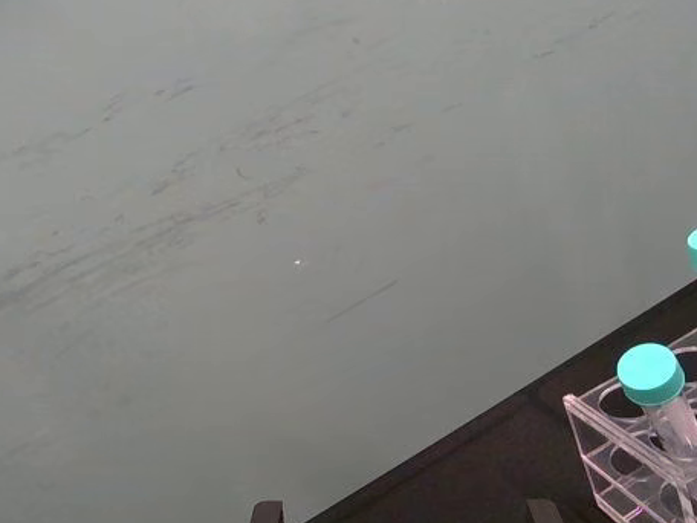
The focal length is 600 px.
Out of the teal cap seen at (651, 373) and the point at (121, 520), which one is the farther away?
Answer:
Between the teal cap seen at (651, 373) and the point at (121, 520), the object deeper in the scene is the point at (121, 520).
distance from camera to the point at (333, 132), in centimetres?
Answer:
In this image, the depth of the point at (333, 132) is roughly 72.8 centimetres.
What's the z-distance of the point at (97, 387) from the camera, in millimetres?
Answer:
The point at (97, 387) lies at roughly 688 millimetres from the camera.
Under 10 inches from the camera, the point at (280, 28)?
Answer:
No
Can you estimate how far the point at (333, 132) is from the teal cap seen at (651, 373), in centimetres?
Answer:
Taking depth into account, the teal cap seen at (651, 373) and the point at (333, 132) are 50.7 centimetres apart.
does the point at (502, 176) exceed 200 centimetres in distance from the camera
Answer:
No
